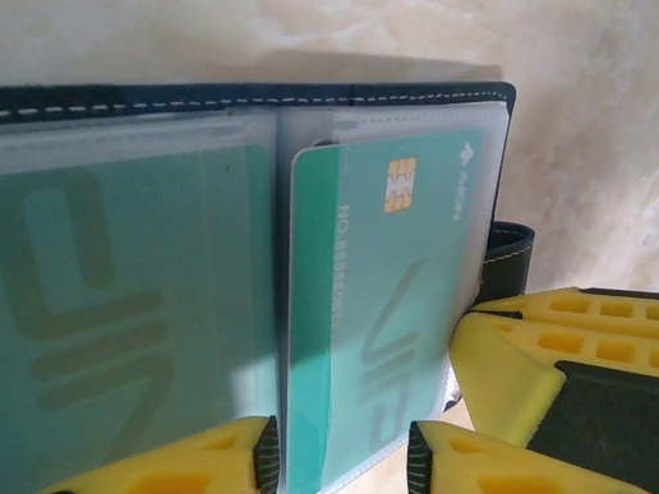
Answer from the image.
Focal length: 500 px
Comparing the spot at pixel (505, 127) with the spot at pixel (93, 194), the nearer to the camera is the spot at pixel (93, 194).
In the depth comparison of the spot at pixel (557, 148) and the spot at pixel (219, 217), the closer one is the spot at pixel (219, 217).
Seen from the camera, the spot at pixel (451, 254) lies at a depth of 0.125m.
